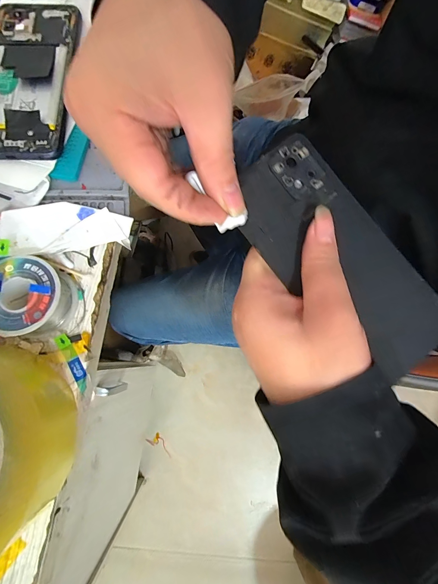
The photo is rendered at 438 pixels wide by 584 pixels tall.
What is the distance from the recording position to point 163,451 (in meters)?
0.88

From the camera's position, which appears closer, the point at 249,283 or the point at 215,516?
the point at 249,283

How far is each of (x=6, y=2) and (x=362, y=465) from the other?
45.8 centimetres

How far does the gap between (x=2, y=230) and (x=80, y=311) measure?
81 mm

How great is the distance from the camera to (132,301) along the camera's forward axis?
50.9cm

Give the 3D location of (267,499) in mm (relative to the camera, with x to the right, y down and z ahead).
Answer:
(142, 601, 847)

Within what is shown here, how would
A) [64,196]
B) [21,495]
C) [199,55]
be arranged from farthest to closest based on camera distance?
1. [64,196]
2. [21,495]
3. [199,55]

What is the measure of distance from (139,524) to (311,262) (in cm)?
103.2

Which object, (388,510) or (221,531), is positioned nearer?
(388,510)

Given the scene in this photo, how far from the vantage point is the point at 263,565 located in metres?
0.84

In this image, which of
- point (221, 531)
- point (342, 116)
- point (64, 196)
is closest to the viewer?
point (64, 196)

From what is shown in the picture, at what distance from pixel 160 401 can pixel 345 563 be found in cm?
85.6

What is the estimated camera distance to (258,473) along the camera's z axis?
33.57 inches

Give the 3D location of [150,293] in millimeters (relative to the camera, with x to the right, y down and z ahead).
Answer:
(-122, 0, 500)

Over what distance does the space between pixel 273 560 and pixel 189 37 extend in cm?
114.3

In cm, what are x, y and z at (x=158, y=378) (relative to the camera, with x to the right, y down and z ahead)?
(-19.8, 27.7, 93.2)

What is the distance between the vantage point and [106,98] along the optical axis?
4.56 inches

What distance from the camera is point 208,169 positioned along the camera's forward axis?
0.487 ft

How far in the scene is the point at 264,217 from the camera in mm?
174

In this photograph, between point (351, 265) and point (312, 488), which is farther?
point (351, 265)

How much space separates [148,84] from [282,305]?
12.2 centimetres

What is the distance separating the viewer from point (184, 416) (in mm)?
905

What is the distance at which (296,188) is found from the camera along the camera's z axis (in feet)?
0.57
